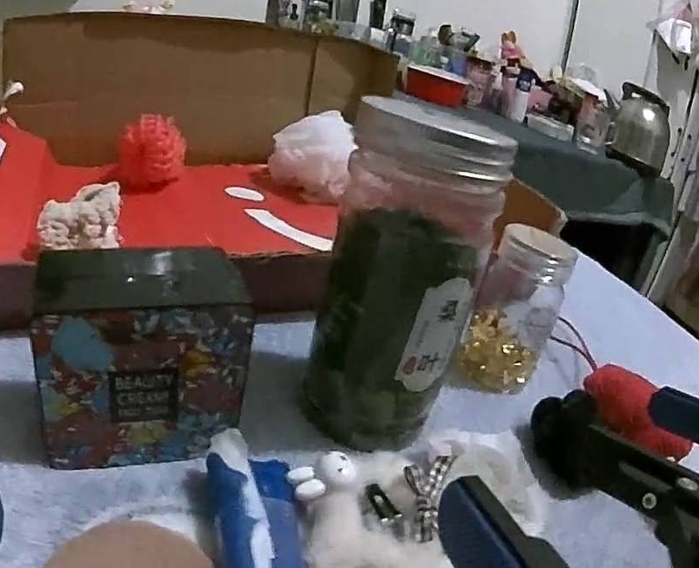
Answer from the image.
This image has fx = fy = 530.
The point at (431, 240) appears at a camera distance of 159 mm.
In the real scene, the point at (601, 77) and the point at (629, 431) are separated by 1853 mm, point to point.
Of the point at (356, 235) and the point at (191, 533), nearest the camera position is the point at (191, 533).
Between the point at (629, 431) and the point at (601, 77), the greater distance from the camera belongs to the point at (601, 77).
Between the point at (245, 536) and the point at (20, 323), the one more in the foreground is the point at (245, 536).
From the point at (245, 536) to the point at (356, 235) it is 97 mm.
